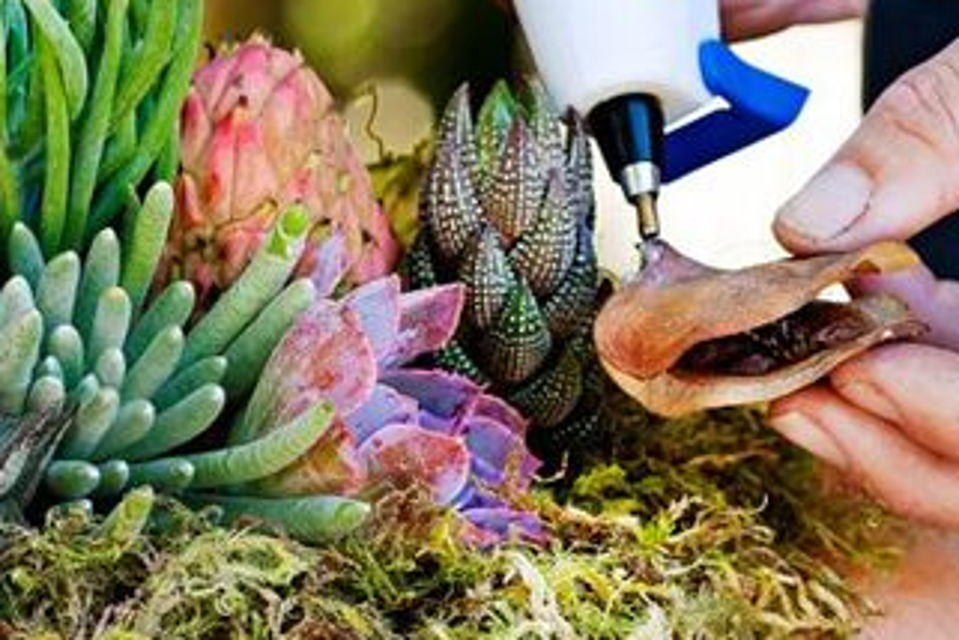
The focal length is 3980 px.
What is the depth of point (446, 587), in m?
0.686
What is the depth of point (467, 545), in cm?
68.9
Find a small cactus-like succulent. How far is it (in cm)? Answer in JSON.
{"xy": [518, 255], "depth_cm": 73.7}
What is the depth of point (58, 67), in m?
0.656
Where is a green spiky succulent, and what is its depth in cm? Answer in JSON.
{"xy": [28, 142], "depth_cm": 67.4}
